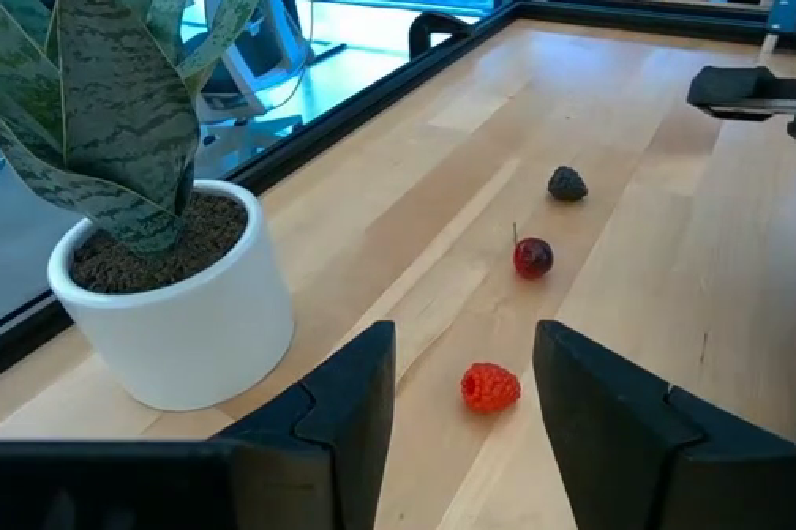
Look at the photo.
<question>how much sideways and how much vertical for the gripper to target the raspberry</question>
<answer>0.8 in to the right; 3.0 in down.</answer>
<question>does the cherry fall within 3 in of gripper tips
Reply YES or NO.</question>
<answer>NO.</answer>
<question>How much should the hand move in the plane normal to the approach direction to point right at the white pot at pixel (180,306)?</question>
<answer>4.2 in to the left; 1.3 in down.</answer>
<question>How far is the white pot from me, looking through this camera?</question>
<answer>8.1 in.</answer>
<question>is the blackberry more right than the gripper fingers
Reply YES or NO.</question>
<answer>YES.</answer>
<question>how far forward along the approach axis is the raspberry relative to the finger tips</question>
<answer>3.9 in.</answer>
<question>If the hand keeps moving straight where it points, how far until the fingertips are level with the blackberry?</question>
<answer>10.0 in.</answer>
